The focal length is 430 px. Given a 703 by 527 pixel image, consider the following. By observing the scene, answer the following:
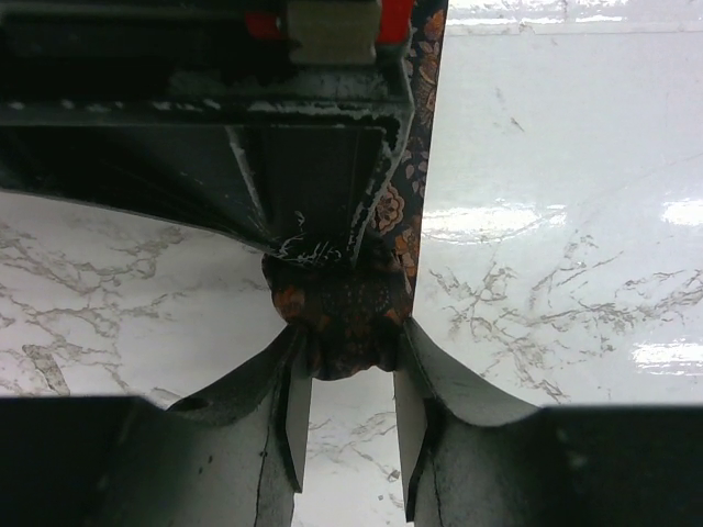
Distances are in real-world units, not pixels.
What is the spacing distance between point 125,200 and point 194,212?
0.01 metres

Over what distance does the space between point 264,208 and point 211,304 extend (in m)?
0.08

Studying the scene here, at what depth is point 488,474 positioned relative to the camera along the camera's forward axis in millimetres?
47

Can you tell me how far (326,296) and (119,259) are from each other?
0.268 ft

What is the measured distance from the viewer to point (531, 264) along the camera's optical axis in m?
0.16

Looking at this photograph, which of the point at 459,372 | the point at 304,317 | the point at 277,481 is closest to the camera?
the point at 277,481

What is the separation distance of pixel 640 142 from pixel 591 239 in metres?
0.04

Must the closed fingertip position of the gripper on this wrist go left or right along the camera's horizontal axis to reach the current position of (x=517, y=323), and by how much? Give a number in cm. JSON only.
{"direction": "right", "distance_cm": 6.3}

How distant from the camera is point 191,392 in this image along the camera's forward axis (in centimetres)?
17.1

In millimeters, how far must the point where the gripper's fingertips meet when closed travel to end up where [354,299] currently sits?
29

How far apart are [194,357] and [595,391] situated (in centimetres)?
16.4

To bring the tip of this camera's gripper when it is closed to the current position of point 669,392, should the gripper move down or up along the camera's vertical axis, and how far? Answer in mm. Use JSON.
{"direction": "down", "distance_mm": 35}

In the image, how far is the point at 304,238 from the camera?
0.10 m

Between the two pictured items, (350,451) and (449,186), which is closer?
(449,186)

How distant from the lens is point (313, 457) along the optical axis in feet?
0.61

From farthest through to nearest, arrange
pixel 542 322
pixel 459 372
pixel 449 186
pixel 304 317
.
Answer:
1. pixel 542 322
2. pixel 449 186
3. pixel 304 317
4. pixel 459 372

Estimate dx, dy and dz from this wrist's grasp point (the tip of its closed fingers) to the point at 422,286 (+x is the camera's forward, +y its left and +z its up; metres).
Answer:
(0.009, -0.025, 0.011)

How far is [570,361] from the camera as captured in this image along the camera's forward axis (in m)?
0.17

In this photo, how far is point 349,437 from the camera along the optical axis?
7.17 inches

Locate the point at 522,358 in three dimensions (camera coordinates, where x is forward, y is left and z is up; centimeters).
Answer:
(17.1, -6.6, -3.7)

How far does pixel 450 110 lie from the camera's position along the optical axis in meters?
0.14

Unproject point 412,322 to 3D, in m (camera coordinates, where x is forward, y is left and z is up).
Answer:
(0.129, -0.016, -0.017)

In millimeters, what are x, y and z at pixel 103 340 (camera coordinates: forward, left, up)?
(162, 96, -29)

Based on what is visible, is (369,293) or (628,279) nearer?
(369,293)

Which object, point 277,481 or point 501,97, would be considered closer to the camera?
point 277,481

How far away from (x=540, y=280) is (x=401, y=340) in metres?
0.07

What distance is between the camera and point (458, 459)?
50 millimetres
